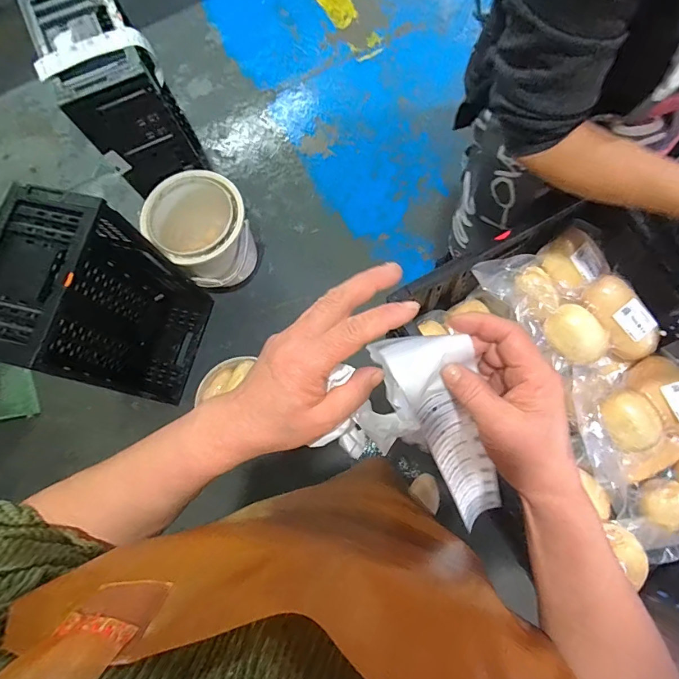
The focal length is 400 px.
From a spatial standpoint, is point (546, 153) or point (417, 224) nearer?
point (546, 153)

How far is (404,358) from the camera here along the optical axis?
0.292 m

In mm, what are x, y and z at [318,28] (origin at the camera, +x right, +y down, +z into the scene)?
(-71, -1351, 1873)

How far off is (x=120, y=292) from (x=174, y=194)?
0.361m

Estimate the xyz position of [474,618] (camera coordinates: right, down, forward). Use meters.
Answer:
(0.092, 0.187, 0.248)

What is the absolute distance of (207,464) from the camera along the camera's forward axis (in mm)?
291

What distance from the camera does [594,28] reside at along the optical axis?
1.115 feet

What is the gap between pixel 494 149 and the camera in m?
0.600

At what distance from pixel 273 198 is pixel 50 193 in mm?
798

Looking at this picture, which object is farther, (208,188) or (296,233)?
(296,233)

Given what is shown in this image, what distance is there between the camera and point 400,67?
1.743 m

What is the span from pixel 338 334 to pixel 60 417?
161.1cm

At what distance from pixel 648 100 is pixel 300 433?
46.8cm

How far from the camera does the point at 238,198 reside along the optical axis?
131.0cm

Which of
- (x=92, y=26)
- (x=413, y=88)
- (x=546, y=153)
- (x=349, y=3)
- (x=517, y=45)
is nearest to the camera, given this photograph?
(x=517, y=45)

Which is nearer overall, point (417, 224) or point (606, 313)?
point (606, 313)

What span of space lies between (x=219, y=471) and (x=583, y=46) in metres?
0.472

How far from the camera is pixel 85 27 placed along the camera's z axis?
1.160m

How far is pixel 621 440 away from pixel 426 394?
48.7cm

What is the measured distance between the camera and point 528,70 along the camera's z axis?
39.1 cm

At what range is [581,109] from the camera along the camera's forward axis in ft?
1.350

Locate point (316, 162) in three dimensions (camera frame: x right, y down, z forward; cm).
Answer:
(-7.6, -70.6, 169.0)

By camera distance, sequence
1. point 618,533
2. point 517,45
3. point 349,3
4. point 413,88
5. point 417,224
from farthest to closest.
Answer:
point 349,3 → point 413,88 → point 417,224 → point 618,533 → point 517,45
